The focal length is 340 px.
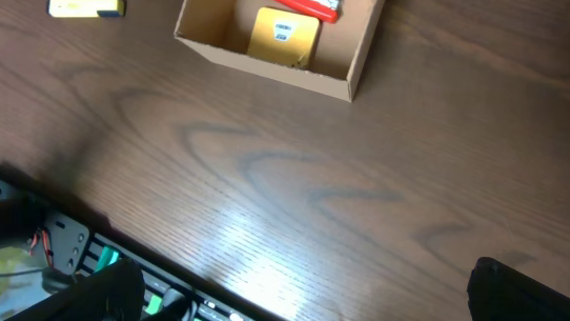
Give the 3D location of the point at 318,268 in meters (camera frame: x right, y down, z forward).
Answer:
(0.041, 0.134, 0.420)

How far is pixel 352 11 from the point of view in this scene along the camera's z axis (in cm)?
41.5

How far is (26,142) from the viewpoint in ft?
1.676

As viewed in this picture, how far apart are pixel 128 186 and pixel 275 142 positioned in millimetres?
213

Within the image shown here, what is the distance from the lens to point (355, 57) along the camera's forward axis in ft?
1.051

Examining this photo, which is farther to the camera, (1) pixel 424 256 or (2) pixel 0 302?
(2) pixel 0 302

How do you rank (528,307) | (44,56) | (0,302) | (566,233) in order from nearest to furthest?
(528,307) → (566,233) → (0,302) → (44,56)

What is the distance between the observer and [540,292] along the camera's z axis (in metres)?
0.070

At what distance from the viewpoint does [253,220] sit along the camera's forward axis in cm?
43.8

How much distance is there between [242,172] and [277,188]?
0.165 ft

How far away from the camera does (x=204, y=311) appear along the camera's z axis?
42.9cm

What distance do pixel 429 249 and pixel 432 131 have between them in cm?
14.0

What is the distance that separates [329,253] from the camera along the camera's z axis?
0.417m

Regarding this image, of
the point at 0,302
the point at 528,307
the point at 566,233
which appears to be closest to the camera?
the point at 528,307

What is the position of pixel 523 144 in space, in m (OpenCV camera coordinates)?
(0.273, -0.018, 0.375)

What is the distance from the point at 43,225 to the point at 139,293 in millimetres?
470

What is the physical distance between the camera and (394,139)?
40.4 cm

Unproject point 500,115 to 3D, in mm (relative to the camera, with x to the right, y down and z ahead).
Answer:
(249, -52, 381)

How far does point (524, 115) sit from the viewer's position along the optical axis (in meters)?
0.375

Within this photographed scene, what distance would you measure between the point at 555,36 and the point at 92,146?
60.3 centimetres

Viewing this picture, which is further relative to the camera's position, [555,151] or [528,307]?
[555,151]

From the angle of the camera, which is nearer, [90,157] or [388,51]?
[388,51]

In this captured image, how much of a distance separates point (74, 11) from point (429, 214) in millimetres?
546
